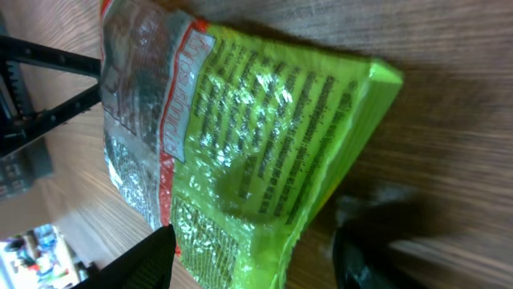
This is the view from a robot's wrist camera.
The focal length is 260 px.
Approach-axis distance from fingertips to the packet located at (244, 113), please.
Close to 0.9 cm.
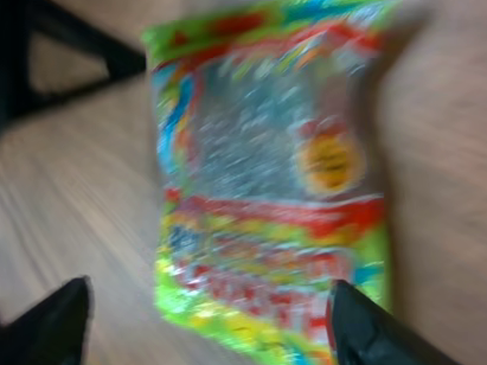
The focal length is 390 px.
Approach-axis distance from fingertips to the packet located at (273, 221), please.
Close to 7.9 cm.
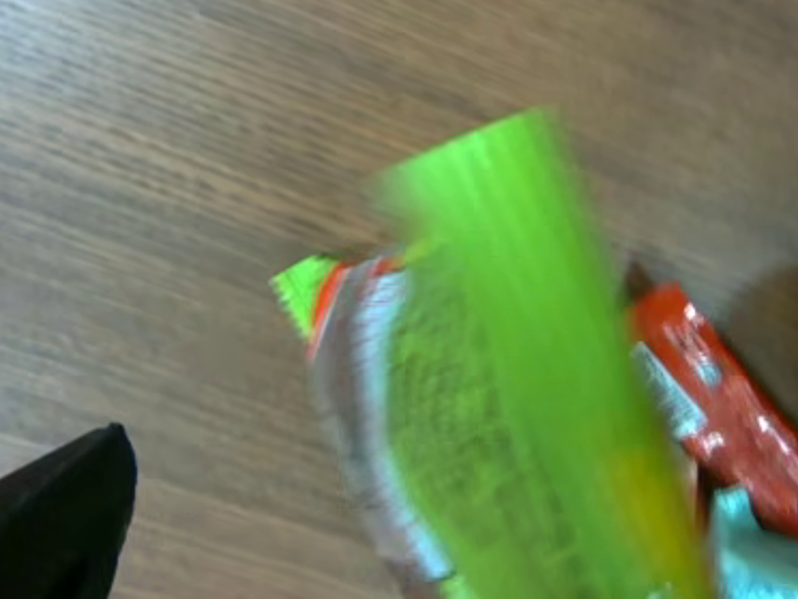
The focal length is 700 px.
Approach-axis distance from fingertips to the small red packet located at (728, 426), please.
Close to 9.0 cm.
